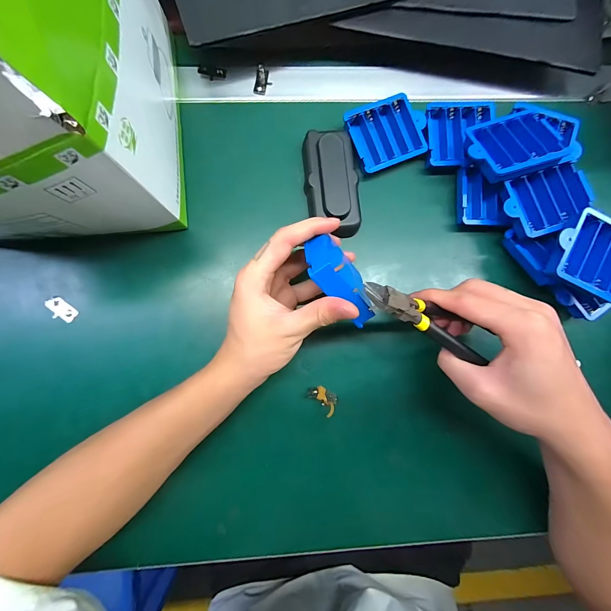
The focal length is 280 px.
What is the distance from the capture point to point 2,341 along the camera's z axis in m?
0.26

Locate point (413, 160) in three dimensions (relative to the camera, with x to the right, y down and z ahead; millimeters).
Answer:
(116, -156, 305)

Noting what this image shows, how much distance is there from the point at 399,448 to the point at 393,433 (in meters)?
0.01

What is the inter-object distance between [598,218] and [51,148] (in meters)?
0.39

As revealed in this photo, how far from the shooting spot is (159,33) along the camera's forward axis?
235 mm

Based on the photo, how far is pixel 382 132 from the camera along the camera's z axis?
11.48 inches

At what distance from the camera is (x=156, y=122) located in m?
0.22

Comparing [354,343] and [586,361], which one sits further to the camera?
[586,361]

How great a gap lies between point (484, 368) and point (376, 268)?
0.436ft

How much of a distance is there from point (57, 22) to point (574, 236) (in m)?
0.36

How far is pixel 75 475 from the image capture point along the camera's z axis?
19.8 cm

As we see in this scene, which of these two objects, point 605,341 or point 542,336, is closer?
point 542,336

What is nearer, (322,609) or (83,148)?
(83,148)

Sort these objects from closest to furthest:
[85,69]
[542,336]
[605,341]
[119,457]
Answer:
[85,69] < [542,336] < [119,457] < [605,341]

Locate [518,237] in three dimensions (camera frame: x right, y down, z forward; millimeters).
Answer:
(209, -66, 277)

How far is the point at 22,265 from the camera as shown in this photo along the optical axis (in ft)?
0.89

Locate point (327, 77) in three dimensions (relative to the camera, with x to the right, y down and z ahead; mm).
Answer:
(25, -252, 313)

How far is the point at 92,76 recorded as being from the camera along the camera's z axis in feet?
0.48

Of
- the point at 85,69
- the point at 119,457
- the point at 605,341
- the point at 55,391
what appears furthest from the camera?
the point at 605,341

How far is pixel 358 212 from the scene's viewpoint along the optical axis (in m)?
0.28

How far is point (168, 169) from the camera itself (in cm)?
24.2

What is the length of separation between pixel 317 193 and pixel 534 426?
248mm

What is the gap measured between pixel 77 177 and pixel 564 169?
0.40 m
